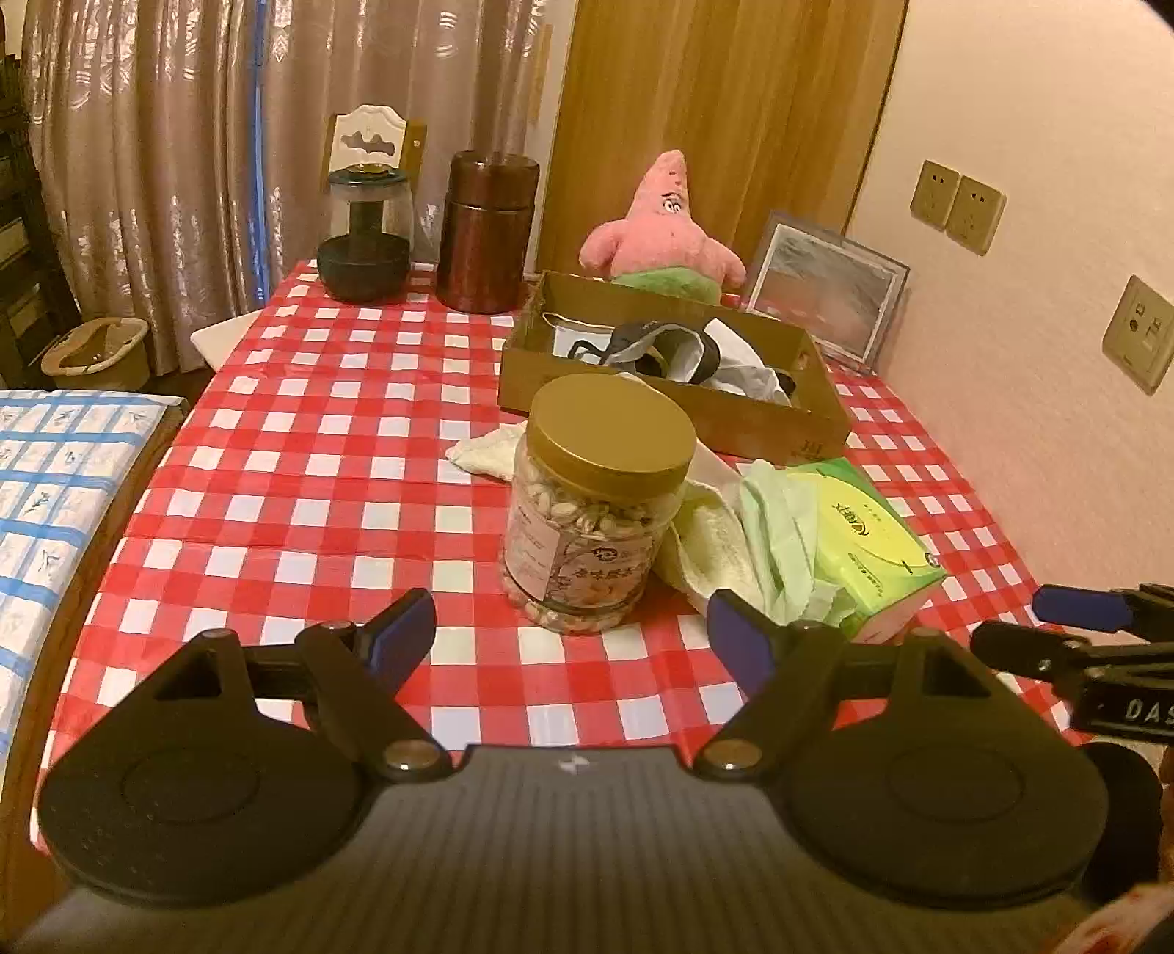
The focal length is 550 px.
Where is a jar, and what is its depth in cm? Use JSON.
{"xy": [599, 507], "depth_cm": 28.0}
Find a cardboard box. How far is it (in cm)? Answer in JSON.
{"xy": [749, 426], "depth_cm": 48.4}
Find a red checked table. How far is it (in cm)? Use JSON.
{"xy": [309, 470], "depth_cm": 40.4}
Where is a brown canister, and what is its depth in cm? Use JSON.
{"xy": [489, 232], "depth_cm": 59.6}
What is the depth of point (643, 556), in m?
0.309
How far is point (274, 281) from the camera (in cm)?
150.0
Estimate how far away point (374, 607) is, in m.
0.324
